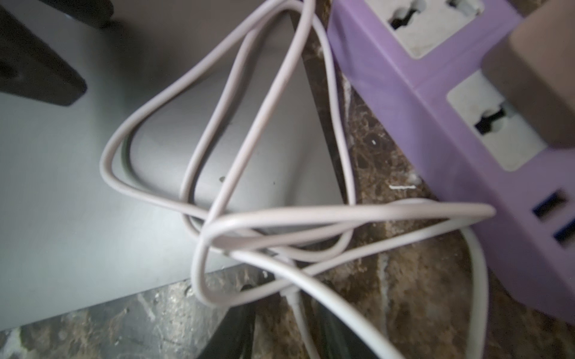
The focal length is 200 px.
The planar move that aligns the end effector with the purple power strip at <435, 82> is 5.5 cm to the right and 8.4 cm up.
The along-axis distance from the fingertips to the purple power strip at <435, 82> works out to 2.0 cm.
